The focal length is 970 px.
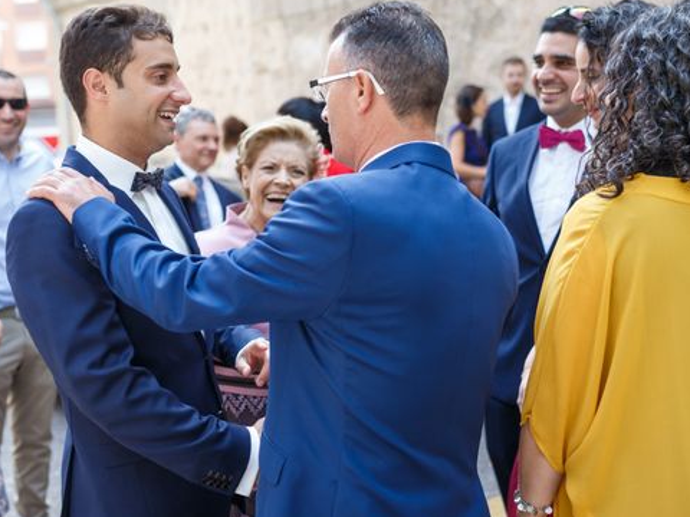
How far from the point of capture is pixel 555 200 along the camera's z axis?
3.52 m

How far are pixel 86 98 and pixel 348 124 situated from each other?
706 mm

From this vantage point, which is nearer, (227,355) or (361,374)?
(361,374)

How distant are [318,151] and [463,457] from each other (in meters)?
2.24

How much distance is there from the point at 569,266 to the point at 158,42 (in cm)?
110

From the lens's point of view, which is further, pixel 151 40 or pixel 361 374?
pixel 151 40

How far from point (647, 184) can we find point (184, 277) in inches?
38.0

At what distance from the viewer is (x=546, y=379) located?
2101 millimetres

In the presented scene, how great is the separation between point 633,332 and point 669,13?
687 mm

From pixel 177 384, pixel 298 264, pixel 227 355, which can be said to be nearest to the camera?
pixel 298 264

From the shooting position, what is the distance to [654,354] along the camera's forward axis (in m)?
1.99

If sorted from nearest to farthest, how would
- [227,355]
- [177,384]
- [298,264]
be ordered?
[298,264], [177,384], [227,355]

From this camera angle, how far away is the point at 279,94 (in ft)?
35.0

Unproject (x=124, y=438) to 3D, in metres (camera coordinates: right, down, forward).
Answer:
(-0.48, 0.39, 2.11)

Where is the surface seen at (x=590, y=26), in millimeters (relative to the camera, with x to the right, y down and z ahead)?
(722, -684, 2873)

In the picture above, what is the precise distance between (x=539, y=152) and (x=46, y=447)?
285 cm

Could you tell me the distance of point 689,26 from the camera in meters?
2.02

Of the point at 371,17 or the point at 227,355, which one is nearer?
the point at 371,17

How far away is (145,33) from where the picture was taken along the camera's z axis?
2296 millimetres

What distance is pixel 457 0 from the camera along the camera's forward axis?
8.17 m

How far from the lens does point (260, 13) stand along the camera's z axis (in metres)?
10.8

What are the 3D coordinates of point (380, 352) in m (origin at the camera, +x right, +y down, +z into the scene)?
(0.07, 0.18, 1.82)

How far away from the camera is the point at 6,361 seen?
4676 mm
